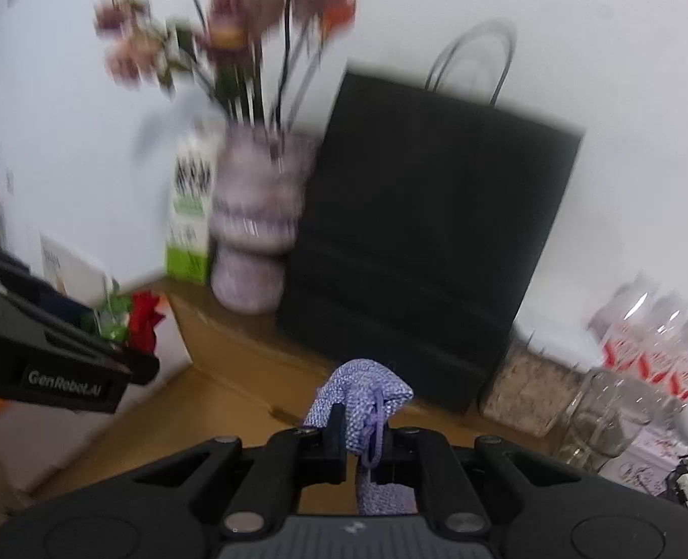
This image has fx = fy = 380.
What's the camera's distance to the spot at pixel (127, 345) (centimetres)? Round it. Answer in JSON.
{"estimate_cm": 17}
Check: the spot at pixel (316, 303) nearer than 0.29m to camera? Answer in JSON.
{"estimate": false}
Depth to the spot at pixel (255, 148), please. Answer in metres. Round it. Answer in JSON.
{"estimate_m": 0.40}
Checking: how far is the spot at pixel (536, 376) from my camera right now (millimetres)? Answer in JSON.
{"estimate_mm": 361}
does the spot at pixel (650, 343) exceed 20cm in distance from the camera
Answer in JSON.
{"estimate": true}
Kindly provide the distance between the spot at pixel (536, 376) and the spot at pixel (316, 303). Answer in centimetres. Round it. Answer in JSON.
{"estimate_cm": 27}
